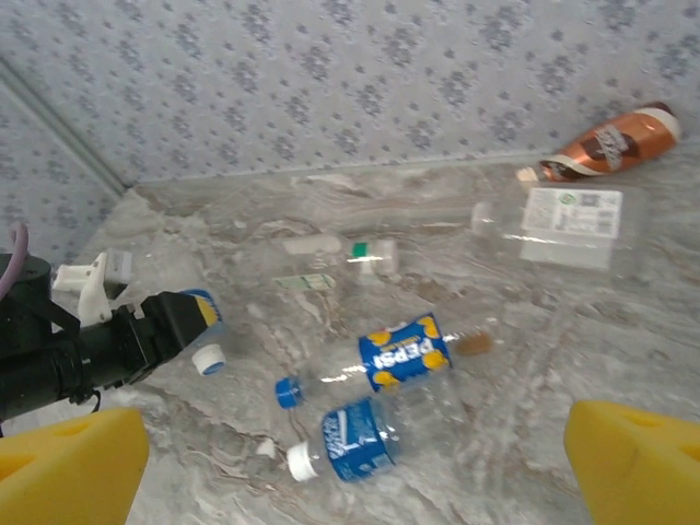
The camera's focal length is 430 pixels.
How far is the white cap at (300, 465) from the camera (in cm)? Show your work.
Actual size ≈ 3.0 cm
Opposite edges: (295, 445), (305, 480)
Size in pixels = √((305 − 295)² + (480 − 445)²) = 36 px
Distance = focal length × actual size ÷ size in pixels = 430 × 3.0 ÷ 36 = 35.8 cm
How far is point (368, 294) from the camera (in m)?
0.512
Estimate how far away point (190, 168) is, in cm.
81.6
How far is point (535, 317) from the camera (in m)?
0.427
